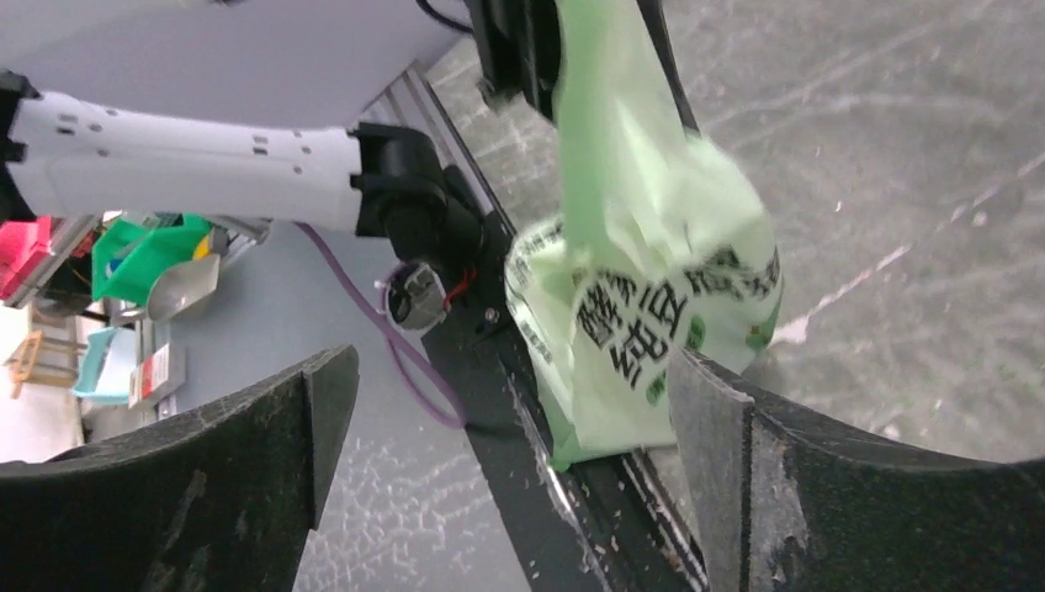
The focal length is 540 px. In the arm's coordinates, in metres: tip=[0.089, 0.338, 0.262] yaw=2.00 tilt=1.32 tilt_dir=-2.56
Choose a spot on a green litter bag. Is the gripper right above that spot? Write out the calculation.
Green litter bag: pixel (669, 190)
Where the gripper would land: (654, 427)
Gap right in the picture ≈ 0.043 m
Gap up in the picture ≈ 0.056 m
Picture right, in the arm's axes = (cos(yaw), sin(yaw)) = (cos(2.00), sin(2.00)) = (-0.416, 0.909)
Picture up, in the arm's axes = (-sin(yaw), cos(yaw)) = (-0.909, -0.416)
Move = gap right * picture right + gap up * picture up = 0.043 * (-0.416, 0.909) + 0.056 * (-0.909, -0.416) = (-0.069, 0.016) m
Goal = tip + move = (0.089, 0.338) + (-0.069, 0.016) = (0.020, 0.354) m
Distance to move = sqrt((-0.069)^2 + 0.016^2) = 0.071 m
Lined up (within 0.02 m)? 0.071 >= 0.02, so no
